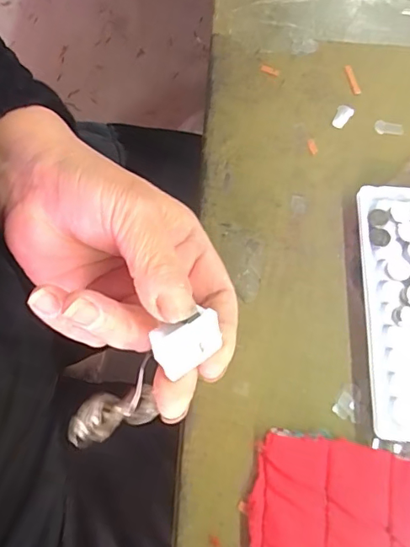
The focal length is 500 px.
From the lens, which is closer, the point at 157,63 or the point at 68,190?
the point at 68,190

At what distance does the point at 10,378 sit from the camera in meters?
0.338

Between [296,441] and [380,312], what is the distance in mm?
79

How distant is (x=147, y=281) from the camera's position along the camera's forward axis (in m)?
0.199

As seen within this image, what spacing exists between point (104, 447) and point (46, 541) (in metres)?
0.062

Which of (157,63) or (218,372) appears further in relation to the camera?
(157,63)

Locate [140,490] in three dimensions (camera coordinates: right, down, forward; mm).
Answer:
(-44, 140, 353)

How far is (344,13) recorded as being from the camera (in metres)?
0.323

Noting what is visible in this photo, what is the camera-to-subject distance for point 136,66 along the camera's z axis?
1172mm

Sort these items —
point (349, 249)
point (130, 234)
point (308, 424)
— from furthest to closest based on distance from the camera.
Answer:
1. point (349, 249)
2. point (308, 424)
3. point (130, 234)

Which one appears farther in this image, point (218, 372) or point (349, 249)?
point (349, 249)

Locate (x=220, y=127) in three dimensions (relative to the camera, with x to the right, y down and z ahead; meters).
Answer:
(0.009, -0.092, 0.298)

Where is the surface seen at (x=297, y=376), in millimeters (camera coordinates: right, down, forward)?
(47, 49, 265)

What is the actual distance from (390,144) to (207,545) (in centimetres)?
23.8

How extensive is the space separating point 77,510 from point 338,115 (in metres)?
0.303

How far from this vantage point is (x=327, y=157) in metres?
0.297

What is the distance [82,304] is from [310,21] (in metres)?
0.253

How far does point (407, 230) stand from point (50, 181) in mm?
189

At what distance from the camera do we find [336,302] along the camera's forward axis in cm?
27.8

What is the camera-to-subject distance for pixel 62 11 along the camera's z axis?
118.6 centimetres

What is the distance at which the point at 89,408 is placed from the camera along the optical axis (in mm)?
201

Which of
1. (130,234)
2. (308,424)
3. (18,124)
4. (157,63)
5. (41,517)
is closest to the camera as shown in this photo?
(130,234)

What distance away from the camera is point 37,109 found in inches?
9.59
